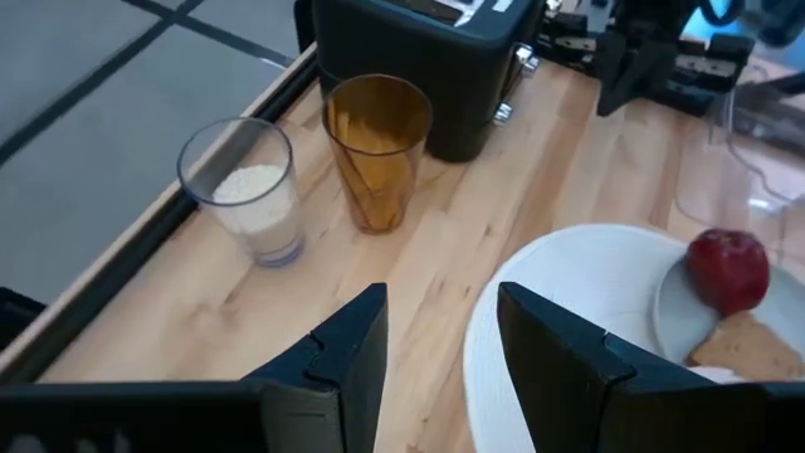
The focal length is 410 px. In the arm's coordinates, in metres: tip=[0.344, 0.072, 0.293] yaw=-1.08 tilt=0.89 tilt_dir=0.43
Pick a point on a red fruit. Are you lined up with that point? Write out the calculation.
Red fruit: at (725, 257)
Where the gripper would land if it went straight down: (391, 421)
Error right in the image: about 0.321 m
Error up in the image: about 0.141 m
Image right, in the arm's axes = (cos(yaw), sin(yaw)) = (cos(-1.08), sin(-1.08)) = (0.471, -0.882)
Image up, in the arm's axes = (-sin(yaw), cos(yaw)) = (0.882, 0.471)
Move = error right * image right + error up * image up = 0.321 * (0.471, -0.882) + 0.141 * (0.882, 0.471) = (0.276, -0.217) m
New position = tip + move = (0.344, 0.072) + (0.276, -0.217) = (0.620, -0.145) m
Distance to move = sqrt(0.276^2 + (-0.217)^2) = 0.351 m
Lined up (within 0.02 m)? 0.351 >= 0.02, so no
